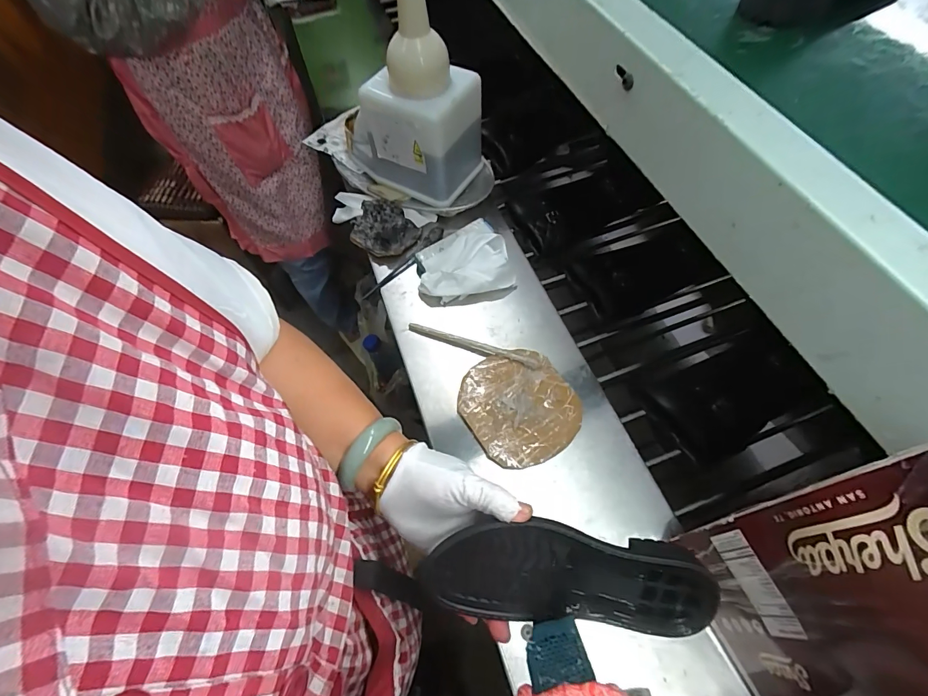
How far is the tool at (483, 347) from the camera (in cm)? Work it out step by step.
Edges: (408, 327), (541, 366)
True span across the line of sight ≈ 20.1 cm
Span in pixels = √((541 − 408)² + (366 − 327)²) = 139 px
Focal length ≈ 400 px
Depth = focal length × true span / span in pixels = 400 × 20.1 / 139 = 57.8 cm
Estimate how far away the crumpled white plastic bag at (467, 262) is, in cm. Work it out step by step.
Edges: (418, 286), (509, 256)
True span across the line of sight ≈ 15.2 cm
Span in pixels = √((509 − 418)² + (286 − 256)²) = 96 px
Depth = focal length × true span / span in pixels = 400 × 15.2 / 96 = 63.3 cm
